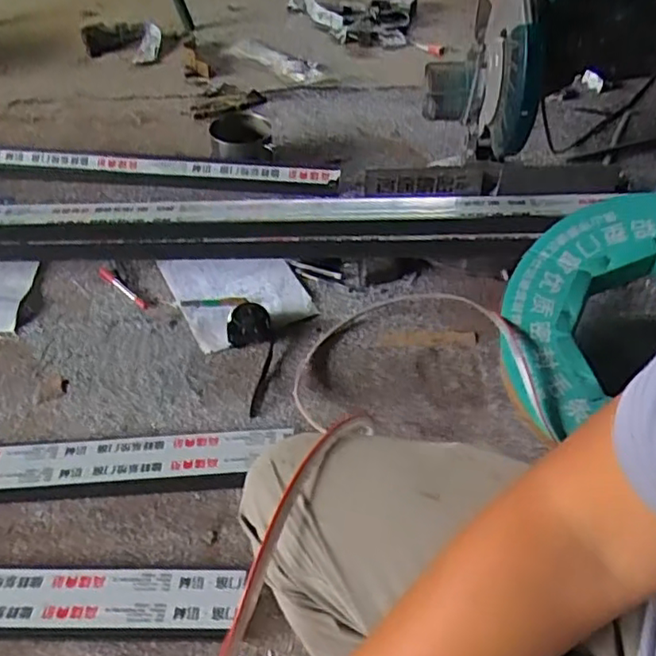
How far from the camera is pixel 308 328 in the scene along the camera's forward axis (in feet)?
3.490

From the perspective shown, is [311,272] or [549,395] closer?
[549,395]

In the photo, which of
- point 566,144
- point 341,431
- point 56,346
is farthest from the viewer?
point 566,144

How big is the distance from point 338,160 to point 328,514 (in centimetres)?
100.3

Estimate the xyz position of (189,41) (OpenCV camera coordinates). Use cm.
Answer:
(-36.0, -74.3, 164.0)

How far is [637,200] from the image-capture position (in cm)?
97.9

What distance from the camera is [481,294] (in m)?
1.122

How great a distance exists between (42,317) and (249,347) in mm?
362

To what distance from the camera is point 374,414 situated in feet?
3.075

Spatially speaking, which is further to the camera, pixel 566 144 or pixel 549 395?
pixel 566 144

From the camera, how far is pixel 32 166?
4.062 feet

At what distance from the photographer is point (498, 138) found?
101.9 cm

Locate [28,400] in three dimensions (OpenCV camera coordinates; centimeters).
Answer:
(-44.7, 10.8, 94.2)

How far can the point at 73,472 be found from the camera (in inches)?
32.53

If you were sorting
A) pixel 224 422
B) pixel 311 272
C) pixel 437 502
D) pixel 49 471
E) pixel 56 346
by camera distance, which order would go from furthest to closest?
pixel 311 272 > pixel 56 346 > pixel 224 422 > pixel 49 471 > pixel 437 502

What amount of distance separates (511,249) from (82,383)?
717 mm

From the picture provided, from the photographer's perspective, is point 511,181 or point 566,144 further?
point 566,144

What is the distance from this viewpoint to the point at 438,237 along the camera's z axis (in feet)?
3.402

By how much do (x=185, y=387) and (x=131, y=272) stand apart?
0.911 ft

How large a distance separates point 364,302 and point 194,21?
3.864ft

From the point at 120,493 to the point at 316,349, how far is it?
36.4 cm

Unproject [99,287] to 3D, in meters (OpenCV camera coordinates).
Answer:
(-0.398, -0.070, 1.102)

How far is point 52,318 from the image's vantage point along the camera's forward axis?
105.9cm
